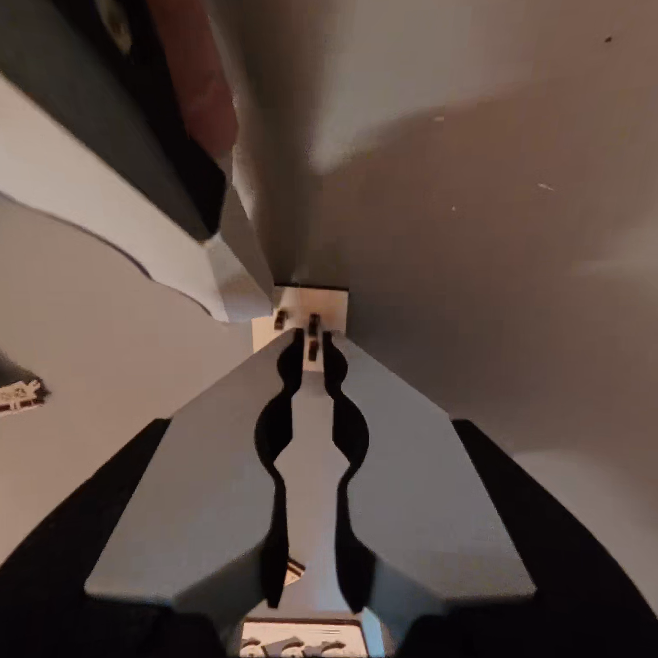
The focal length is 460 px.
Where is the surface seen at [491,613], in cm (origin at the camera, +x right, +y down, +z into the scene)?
(2.2, 3.9, 5.9)

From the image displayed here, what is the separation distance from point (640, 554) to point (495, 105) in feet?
0.653

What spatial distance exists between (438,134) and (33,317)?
15.0cm

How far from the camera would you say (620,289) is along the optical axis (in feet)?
0.468

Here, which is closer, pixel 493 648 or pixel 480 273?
pixel 493 648

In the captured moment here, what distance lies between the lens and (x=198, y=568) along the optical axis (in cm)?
6.3

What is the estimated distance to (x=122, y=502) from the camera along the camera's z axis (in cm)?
7.4

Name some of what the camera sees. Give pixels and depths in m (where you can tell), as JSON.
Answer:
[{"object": "plate", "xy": [324, 305], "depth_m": 0.151}, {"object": "thin wooden peg", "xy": [313, 351]}]

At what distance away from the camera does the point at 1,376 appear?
181 mm

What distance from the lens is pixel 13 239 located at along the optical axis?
0.152 m

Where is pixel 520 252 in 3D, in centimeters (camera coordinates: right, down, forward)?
(5.6, -2.1, 14.0)

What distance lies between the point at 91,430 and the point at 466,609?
182mm

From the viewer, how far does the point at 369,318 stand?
0.155 m

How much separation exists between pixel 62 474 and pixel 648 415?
24.9 cm

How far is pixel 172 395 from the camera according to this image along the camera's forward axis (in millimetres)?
178

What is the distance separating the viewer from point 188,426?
9.2 cm
